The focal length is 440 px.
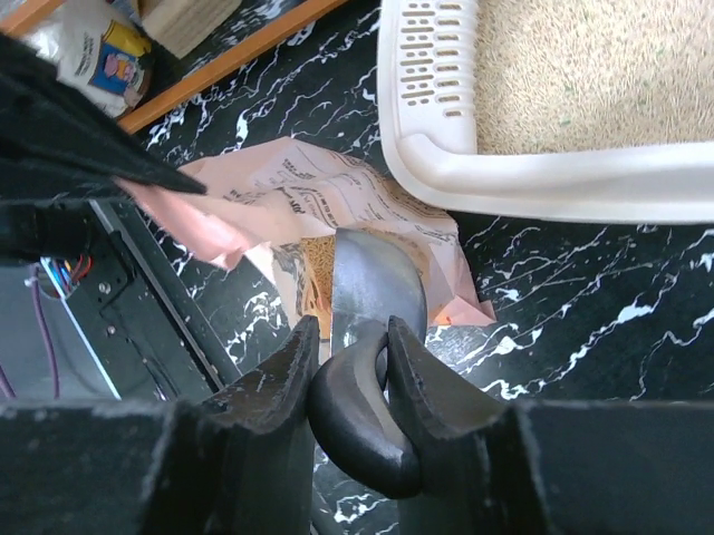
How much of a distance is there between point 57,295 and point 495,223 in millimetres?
570

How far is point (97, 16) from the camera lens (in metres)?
0.436

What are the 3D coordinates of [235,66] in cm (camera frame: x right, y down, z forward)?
(-13.8, -22.6, 47.6)

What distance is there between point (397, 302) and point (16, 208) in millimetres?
478

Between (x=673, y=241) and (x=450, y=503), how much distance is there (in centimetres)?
39.9

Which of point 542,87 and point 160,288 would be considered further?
point 160,288

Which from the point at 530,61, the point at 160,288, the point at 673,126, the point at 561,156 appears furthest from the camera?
the point at 160,288

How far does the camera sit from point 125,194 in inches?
7.31

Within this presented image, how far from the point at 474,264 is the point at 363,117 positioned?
18.9 cm

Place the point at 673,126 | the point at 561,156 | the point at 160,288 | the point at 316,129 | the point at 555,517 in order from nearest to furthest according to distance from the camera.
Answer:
1. the point at 555,517
2. the point at 561,156
3. the point at 673,126
4. the point at 316,129
5. the point at 160,288

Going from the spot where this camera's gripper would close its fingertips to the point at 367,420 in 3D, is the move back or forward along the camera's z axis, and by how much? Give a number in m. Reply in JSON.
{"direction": "back", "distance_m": 0.059}

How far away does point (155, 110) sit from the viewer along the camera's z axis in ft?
1.668

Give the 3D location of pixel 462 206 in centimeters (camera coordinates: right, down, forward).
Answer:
(7.8, -5.1, 33.8)

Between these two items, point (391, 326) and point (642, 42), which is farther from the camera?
point (642, 42)

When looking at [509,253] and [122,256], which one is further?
[122,256]

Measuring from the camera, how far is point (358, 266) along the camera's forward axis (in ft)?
0.578

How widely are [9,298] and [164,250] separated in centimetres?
28.0

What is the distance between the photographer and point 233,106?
1.641 feet

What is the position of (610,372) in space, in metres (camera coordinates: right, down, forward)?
(0.218, 0.088, 0.379)

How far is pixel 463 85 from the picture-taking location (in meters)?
0.339

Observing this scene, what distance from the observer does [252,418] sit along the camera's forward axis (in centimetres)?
6.9

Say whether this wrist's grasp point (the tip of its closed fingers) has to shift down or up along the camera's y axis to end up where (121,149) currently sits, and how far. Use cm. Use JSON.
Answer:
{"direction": "up", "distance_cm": 7.0}

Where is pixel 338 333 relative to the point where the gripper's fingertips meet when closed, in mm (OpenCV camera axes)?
(-7, 3, 13)

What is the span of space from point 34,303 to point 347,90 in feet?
1.686

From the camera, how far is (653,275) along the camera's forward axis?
1.211ft

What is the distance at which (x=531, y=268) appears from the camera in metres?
0.400

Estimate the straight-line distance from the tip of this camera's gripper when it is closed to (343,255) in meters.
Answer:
0.040
